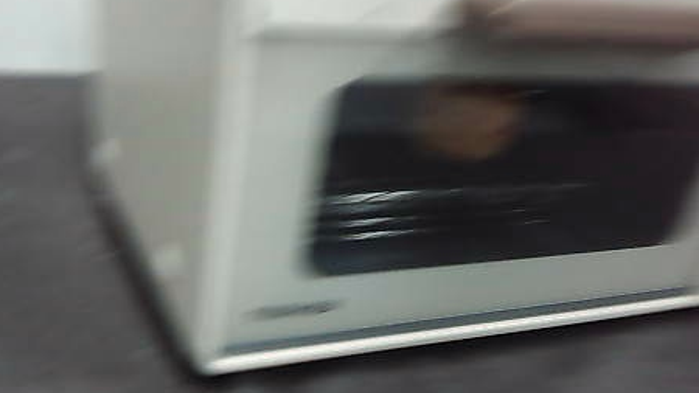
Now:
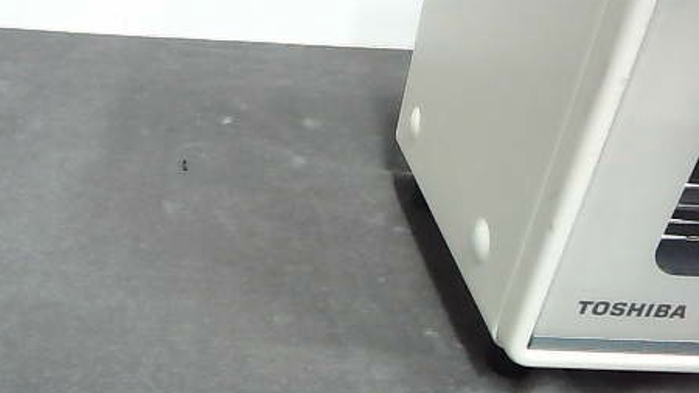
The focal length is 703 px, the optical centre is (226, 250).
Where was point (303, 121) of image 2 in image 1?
[4, 155]
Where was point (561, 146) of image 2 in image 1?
[215, 183]
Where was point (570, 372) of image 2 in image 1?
[256, 371]
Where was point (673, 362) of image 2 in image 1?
[330, 348]
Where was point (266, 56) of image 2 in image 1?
out of view
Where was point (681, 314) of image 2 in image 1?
[329, 308]
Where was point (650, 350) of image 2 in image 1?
[311, 340]
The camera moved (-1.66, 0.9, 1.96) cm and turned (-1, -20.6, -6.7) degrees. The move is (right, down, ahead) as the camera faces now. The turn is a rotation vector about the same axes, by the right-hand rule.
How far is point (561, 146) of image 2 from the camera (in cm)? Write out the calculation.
In image 1: (215, 183)
Lens distortion: small
With the camera's turn undone = (215, 183) rotated by (1, 20.6, 6.7) degrees = (487, 180)
Shift in x = 487 - 561 = -74 px
Pixels from centre = 487 - 226 = 261 px
Depth = (focal length * move right - pixels from centre * move ahead) / shift = (703 * (-1.66) - 261 * 1.96) / (-74) = (-1166.98 - 511.56) / (-74) = -1678.54 / (-74) = 22.7 cm
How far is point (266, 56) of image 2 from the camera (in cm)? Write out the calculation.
In image 1: out of view, so can't triangulate
Depth by eye ≈ 65.5 cm
